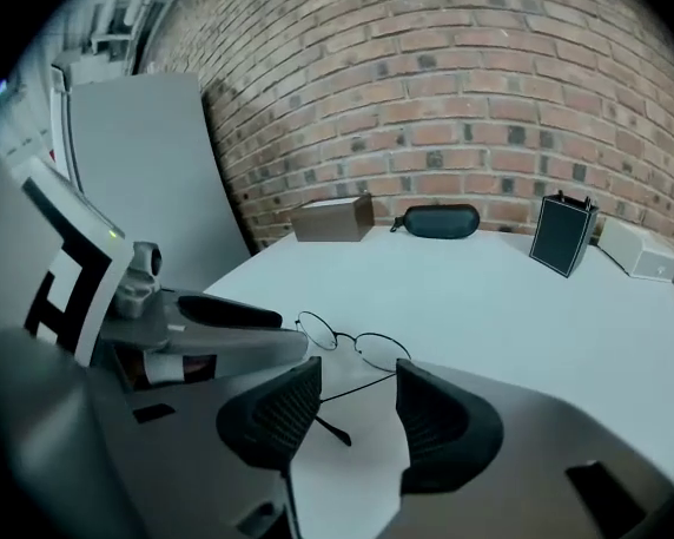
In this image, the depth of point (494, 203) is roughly 0.318 m.
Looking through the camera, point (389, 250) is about 0.359 m away.
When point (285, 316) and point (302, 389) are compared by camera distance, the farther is point (285, 316).
